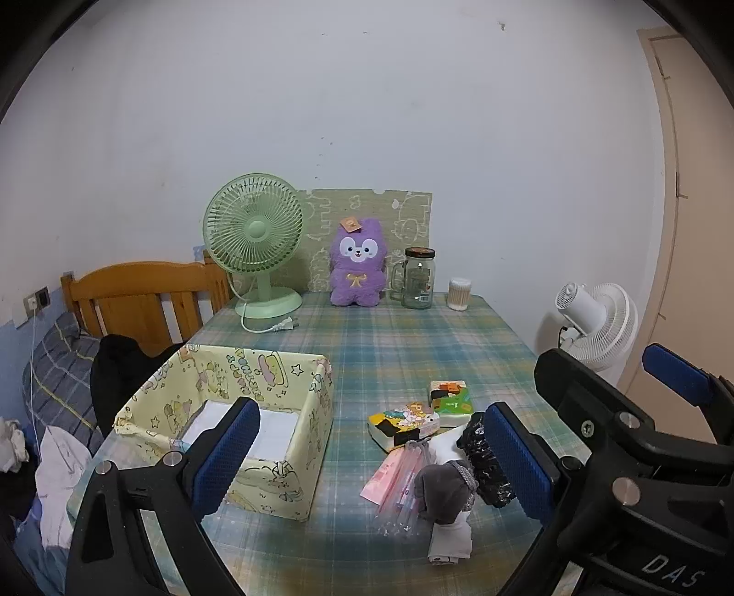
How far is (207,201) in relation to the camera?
64.6 centimetres

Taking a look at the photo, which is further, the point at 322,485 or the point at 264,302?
the point at 264,302

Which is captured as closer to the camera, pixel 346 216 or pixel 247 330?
pixel 247 330

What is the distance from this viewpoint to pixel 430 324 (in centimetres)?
60.3

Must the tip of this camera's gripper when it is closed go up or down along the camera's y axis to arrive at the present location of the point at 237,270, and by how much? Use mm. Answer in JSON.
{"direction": "up", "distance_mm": 138}

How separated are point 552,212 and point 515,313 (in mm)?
350

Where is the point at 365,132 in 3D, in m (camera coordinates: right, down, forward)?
(-0.012, -0.477, 0.601)

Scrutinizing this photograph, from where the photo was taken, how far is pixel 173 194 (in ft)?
2.044

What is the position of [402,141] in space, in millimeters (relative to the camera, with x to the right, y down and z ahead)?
(83, -459, 614)

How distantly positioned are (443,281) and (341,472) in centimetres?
62.3

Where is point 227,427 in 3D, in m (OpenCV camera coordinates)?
(-0.048, 0.036, 0.082)

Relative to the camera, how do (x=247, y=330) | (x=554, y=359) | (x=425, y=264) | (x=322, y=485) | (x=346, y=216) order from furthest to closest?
(x=346, y=216)
(x=425, y=264)
(x=247, y=330)
(x=322, y=485)
(x=554, y=359)

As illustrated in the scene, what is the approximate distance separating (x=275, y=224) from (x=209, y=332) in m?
0.270

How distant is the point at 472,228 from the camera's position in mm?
713

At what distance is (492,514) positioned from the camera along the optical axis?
21.3 centimetres

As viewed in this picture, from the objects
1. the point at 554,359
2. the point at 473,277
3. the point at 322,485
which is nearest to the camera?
the point at 554,359

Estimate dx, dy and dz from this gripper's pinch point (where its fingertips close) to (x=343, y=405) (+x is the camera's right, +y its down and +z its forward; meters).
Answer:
(-0.036, 0.081, 0.243)

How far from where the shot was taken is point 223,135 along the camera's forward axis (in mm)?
572

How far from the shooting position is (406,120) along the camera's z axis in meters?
0.588

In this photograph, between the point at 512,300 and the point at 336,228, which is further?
the point at 512,300

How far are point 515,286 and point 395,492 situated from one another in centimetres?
75.3

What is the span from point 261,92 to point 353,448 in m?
0.836

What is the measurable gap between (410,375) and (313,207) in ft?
1.641

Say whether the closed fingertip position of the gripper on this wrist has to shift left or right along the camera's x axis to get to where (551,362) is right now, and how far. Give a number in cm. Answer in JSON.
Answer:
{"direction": "right", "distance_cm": 6.5}

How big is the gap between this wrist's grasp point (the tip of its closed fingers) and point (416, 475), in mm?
163

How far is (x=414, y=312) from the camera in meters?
0.660

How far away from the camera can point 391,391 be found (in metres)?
0.401
